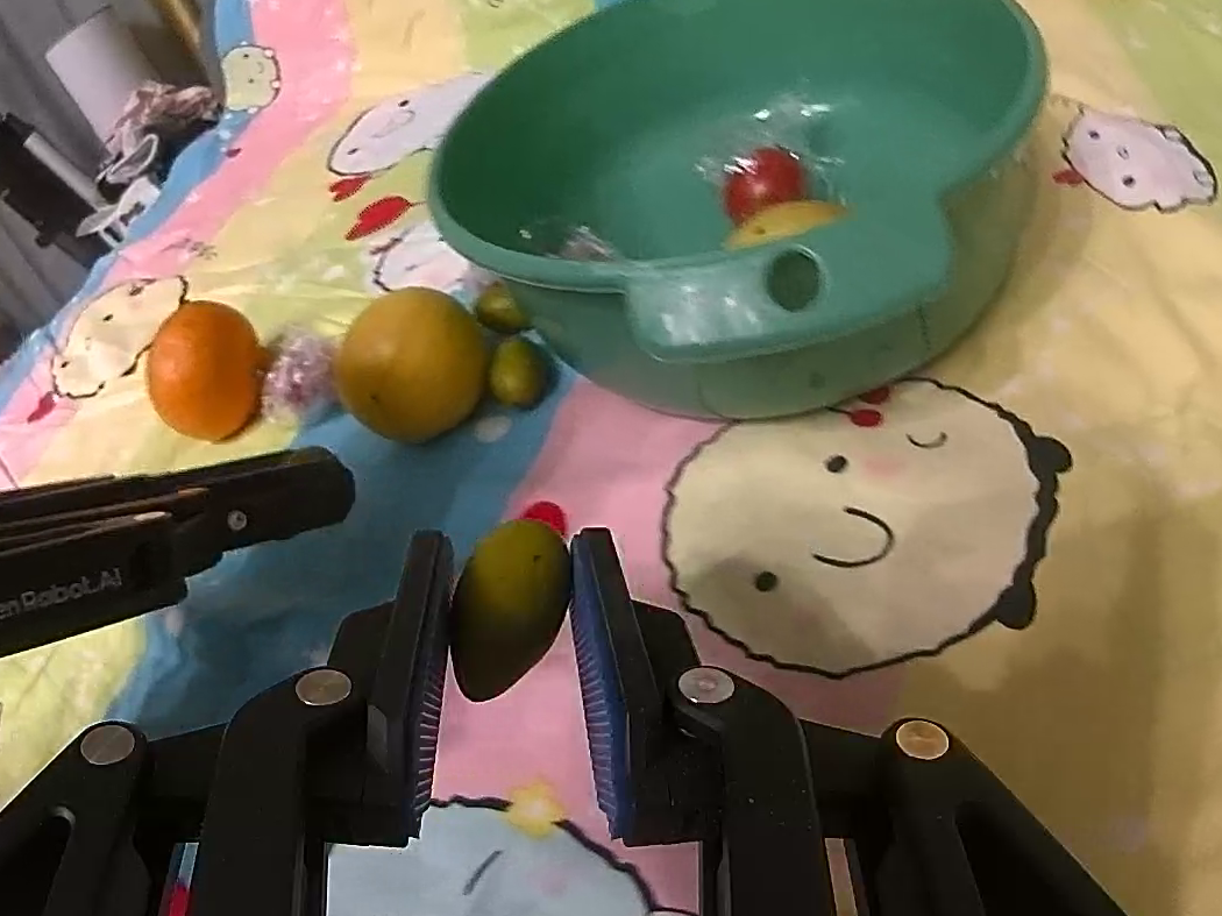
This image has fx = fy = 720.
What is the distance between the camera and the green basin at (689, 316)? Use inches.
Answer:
~6 in
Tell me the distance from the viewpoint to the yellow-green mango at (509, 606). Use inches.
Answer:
~4 in
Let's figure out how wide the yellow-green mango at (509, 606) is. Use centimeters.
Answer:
~2 cm
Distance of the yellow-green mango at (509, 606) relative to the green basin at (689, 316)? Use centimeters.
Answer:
~7 cm
